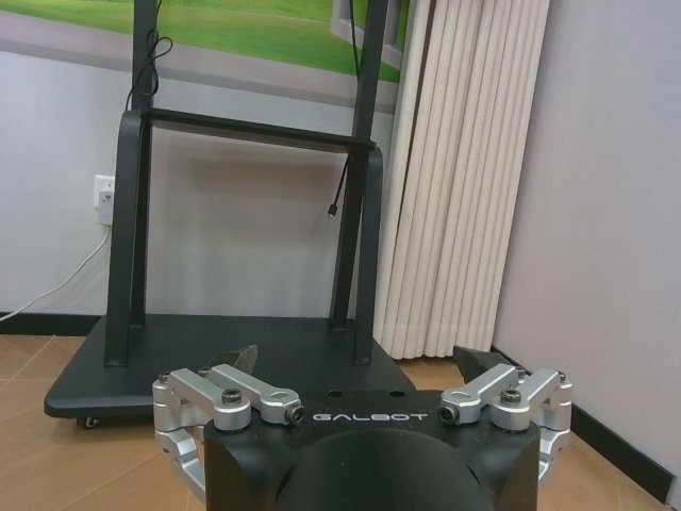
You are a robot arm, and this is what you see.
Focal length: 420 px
please estimate depth for pixel x=584, y=460
A rough figure will do.

About 0.87 m.

What's the camera's distance to pixel x=468, y=141? A rough figure will do.

About 1.11 m.

Give me the range from the camera to pixel x=652, y=312. A rough figure will do.

About 0.82 m.

Pixel x=543, y=235 is how far from the camera? A rough figure will do.

About 1.11 m.

